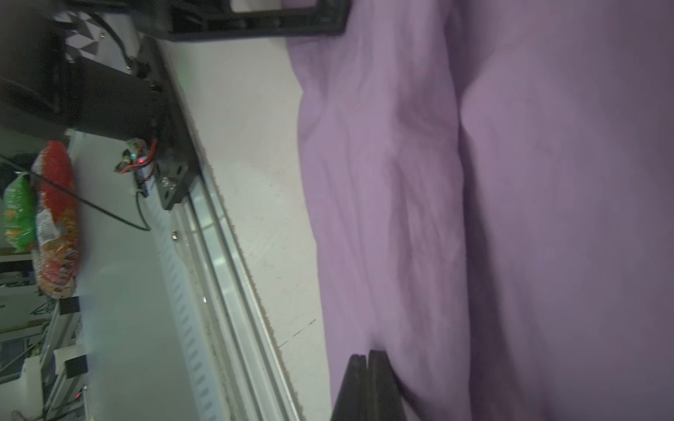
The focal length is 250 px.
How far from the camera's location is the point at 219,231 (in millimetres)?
218

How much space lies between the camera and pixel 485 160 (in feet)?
0.280

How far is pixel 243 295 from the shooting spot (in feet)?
0.654

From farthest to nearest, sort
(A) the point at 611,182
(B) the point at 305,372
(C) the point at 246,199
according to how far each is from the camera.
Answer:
(C) the point at 246,199 → (B) the point at 305,372 → (A) the point at 611,182

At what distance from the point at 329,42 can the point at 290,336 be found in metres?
0.166

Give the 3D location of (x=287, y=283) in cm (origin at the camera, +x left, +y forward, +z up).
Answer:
(3.3, 16.9, -4.6)

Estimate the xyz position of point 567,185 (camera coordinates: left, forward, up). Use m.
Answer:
(-0.069, 0.074, 0.007)

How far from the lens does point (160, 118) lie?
0.253 meters

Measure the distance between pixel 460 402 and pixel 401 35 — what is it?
118 millimetres

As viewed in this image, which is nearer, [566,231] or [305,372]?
[566,231]

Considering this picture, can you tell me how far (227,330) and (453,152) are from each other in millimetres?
210

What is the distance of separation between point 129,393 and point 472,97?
466mm

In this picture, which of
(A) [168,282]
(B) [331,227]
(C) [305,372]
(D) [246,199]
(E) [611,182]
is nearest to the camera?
(E) [611,182]

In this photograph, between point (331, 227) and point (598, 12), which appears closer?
point (598, 12)

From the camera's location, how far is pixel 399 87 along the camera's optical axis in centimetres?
8.8

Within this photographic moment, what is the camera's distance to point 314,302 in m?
0.154

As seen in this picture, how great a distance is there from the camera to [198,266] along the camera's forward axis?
0.235 metres

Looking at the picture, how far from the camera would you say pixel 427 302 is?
0.281 feet

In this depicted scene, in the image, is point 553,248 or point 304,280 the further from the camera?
point 304,280

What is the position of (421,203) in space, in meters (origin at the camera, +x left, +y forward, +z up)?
(-0.030, 0.088, 0.002)

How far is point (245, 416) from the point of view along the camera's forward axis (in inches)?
7.56

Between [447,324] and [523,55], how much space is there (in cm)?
8.4

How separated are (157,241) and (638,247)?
1.169ft
